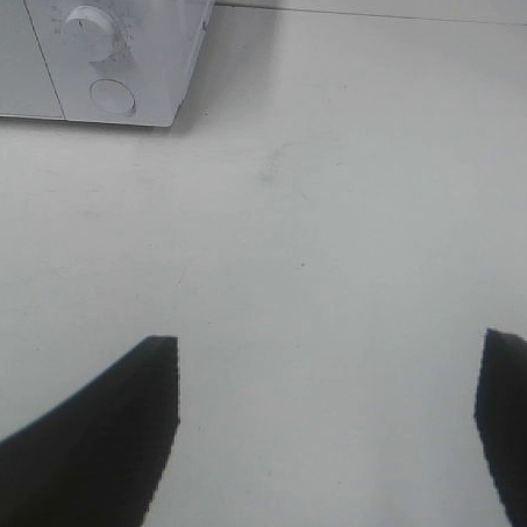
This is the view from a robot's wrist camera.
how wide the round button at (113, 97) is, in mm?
36mm
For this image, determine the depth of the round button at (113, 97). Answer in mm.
492mm
